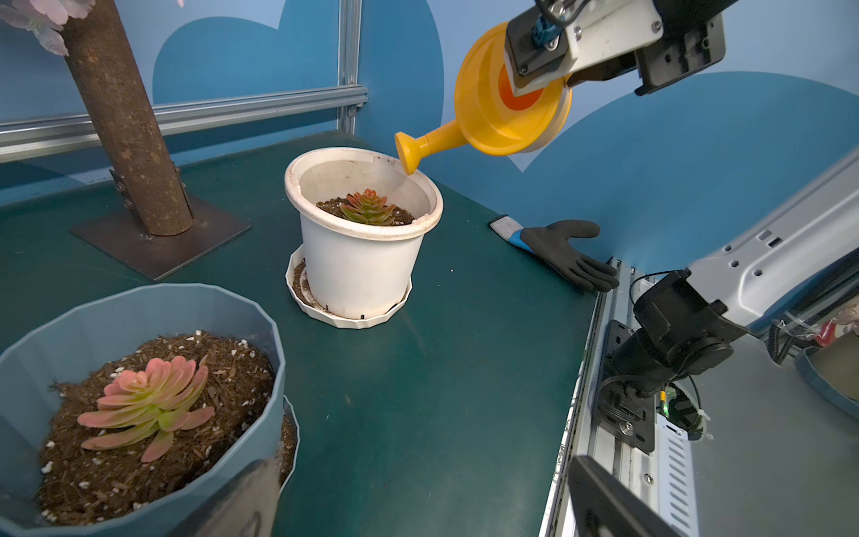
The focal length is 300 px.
Does the TCP fall short of the spout seen at column 408, row 151 after 8.5 inches along its heading? yes
How far sideways must you move the gripper to be aligned with the succulent seen at column 367, row 207? (Unit: inches) Tell me briefly. 2.4 inches to the left or so.
Say how the jaws should travel, in their own frame, to arrive at the watering can seen at column 507, row 121. (Unit: inches) Use a full sentence. Shift 2.9 inches to the right, 3.7 inches up and 9.3 inches forward.
Align with the blue pot seen at column 139, row 316: left or right? Use a full sentence. For the blue pot seen at column 139, row 316, it's left.
Determine whether the white pot seen at column 358, row 270 is within 6 inches of the end-effector fingertips. no
Quick check: fingertips to the blue pot seen at column 139, row 316, along the approach axis, how far? (Unit: inches) Tell me briefly. Still 4.3 inches.
The spout seen at column 408, row 151: lateral and vertical shift needed to align the TCP? (Unit: inches) Reply in plain English. 0.6 inches to the left and 2.7 inches up to line up with the spout seen at column 408, row 151.
